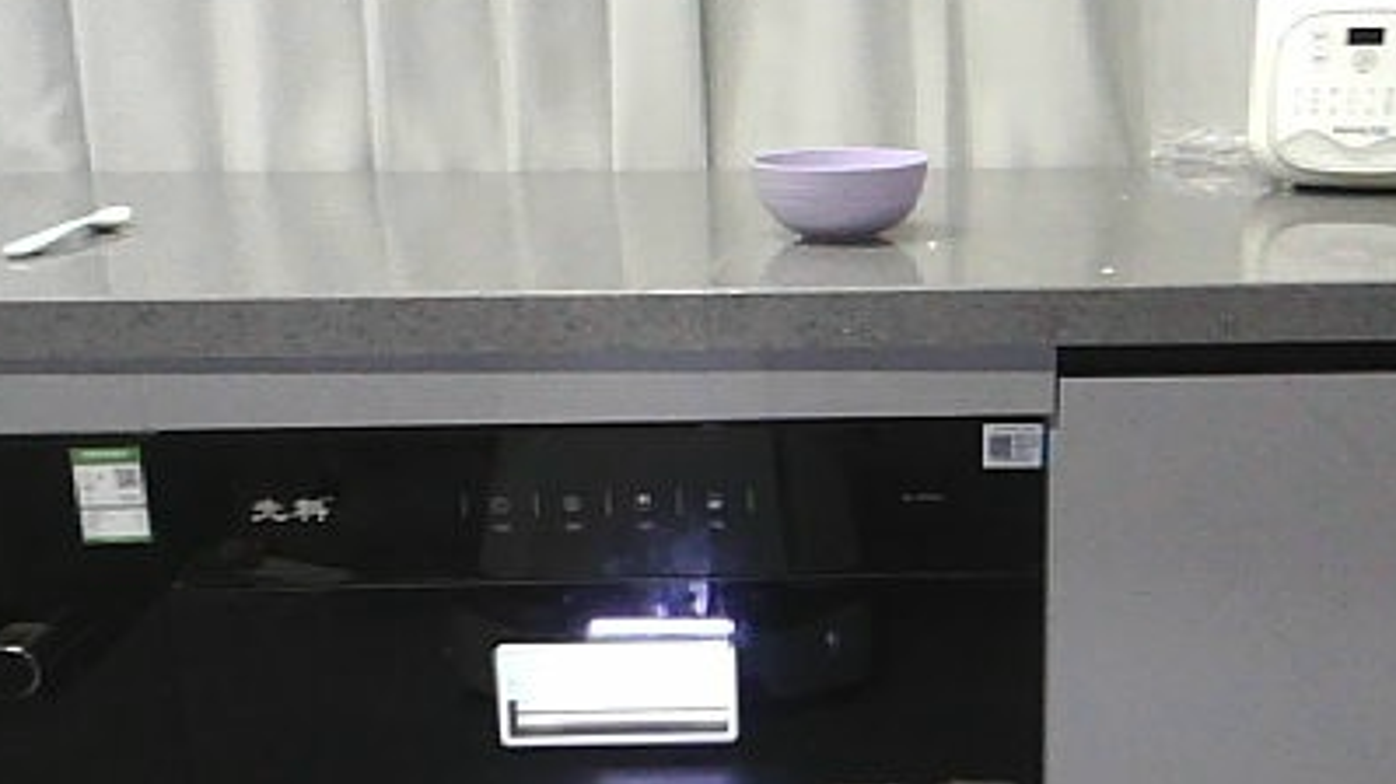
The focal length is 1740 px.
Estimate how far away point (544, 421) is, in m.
1.13
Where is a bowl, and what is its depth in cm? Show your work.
Location: (844, 187)
Edge pixels: (757, 194), (918, 194)
Size in the image = 918 - 757 = 161 px
True size ≈ 11.5 cm
Depth = focal length * true size / size in the image = 1740 * 11.5 / 161 = 124.3 cm
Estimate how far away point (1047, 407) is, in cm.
114.0
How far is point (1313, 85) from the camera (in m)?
1.44
